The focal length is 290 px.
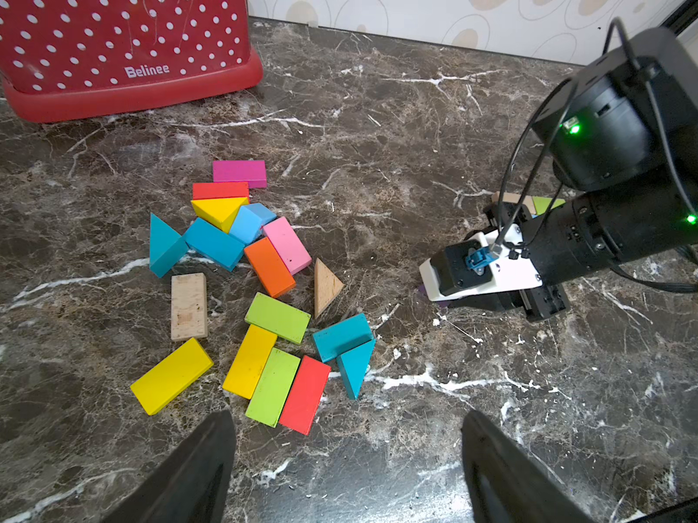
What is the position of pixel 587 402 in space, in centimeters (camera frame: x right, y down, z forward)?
(28.9, 16.0, 35.8)

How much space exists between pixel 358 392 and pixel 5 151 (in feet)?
1.464

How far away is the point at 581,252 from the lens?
0.220 metres

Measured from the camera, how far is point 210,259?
1.024ft

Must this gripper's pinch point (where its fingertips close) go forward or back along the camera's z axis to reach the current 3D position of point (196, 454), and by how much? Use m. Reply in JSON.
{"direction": "back", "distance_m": 0.022}

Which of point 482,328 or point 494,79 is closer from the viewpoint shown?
point 482,328

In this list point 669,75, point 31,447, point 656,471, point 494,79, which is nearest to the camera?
point 669,75

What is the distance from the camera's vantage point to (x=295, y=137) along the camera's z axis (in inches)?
15.93

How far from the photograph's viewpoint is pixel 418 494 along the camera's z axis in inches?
11.09

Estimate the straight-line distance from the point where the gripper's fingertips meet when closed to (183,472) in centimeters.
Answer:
4.7

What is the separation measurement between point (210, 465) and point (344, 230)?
0.305 meters

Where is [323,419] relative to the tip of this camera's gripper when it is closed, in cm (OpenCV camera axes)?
(-2.4, 9.5, 19.1)

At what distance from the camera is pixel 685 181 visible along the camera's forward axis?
17.2 cm

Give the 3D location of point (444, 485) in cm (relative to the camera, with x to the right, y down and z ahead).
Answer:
(9.4, 20.7, 29.0)

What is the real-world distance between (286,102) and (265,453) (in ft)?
1.357

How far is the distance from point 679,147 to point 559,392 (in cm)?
29.1

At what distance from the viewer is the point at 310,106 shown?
43.1cm

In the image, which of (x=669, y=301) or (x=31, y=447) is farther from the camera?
(x=669, y=301)

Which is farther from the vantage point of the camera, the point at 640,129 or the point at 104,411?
the point at 104,411

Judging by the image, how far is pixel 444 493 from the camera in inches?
11.33

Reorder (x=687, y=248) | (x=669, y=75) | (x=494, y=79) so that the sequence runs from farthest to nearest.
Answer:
(x=494, y=79) > (x=687, y=248) > (x=669, y=75)

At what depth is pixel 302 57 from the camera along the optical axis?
0.466 metres

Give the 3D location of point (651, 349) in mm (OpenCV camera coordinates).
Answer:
(416, 113, 409)

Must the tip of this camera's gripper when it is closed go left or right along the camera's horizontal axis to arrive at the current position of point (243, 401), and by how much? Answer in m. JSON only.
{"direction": "left", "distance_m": 0.099}

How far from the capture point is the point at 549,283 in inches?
9.75

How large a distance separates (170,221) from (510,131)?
0.546 meters

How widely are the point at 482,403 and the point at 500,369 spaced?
4.6 centimetres
